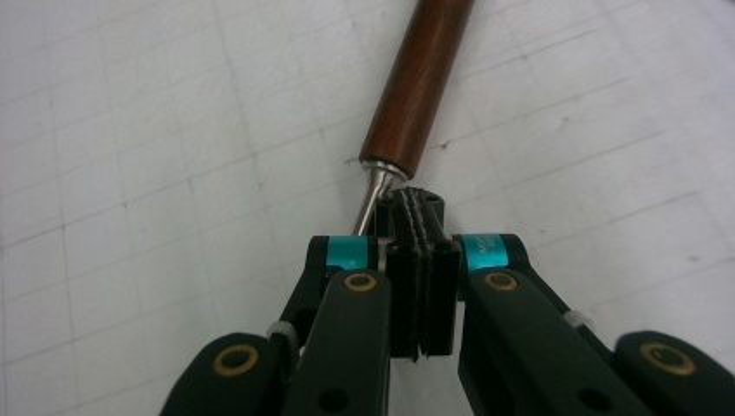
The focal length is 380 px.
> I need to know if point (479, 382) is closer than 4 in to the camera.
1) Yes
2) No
1
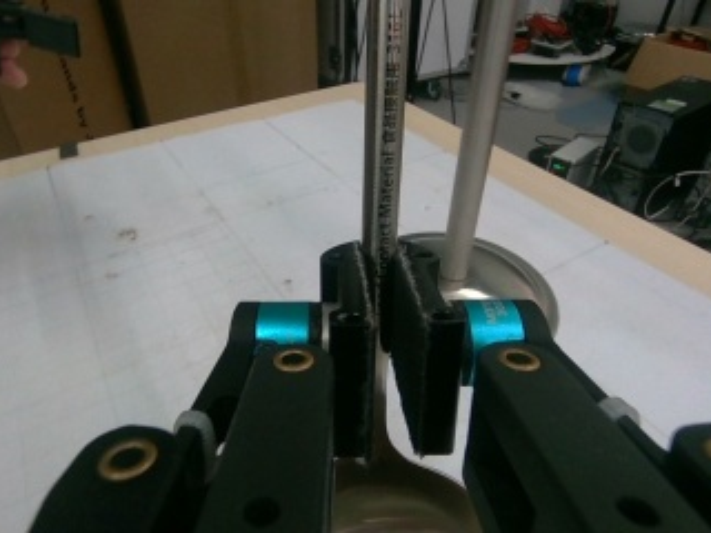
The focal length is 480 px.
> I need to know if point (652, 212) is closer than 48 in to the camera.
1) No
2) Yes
1
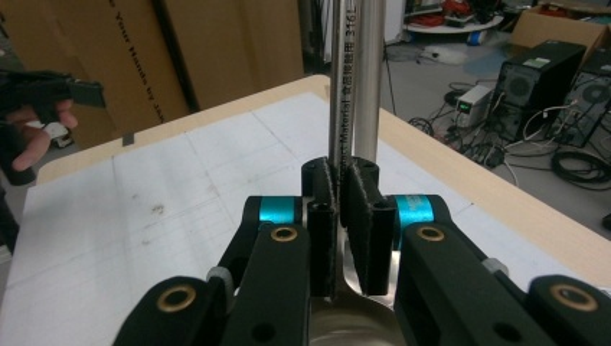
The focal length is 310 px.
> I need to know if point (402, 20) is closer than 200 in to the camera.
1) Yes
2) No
1
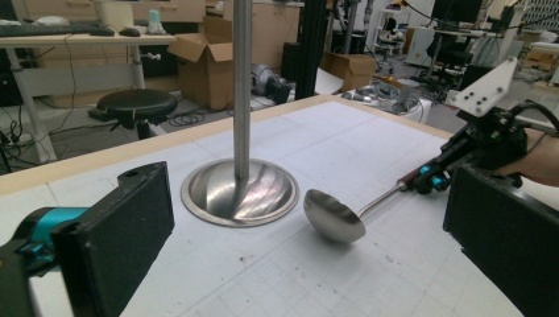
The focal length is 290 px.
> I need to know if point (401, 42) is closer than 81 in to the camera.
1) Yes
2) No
2
